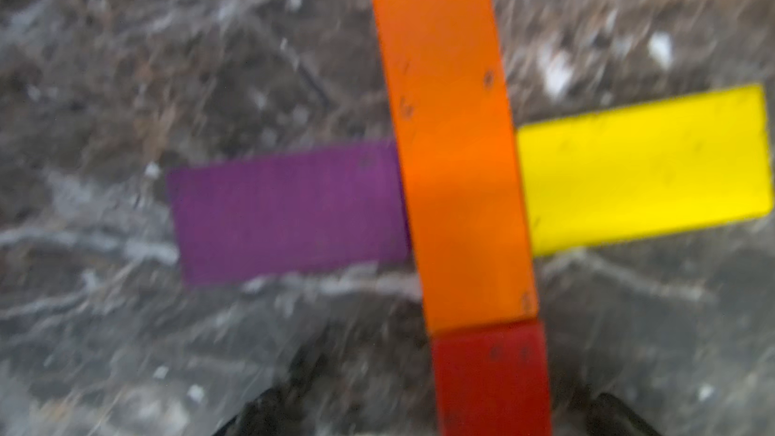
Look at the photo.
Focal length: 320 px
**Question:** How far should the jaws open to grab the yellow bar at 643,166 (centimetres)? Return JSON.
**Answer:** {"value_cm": 3.1}

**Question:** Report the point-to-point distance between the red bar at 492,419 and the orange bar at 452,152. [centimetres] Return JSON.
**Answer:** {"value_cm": 6.5}

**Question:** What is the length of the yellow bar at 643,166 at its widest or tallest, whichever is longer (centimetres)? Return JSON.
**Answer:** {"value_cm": 6.1}

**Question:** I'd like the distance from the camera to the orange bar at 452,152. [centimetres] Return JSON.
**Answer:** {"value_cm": 7.8}

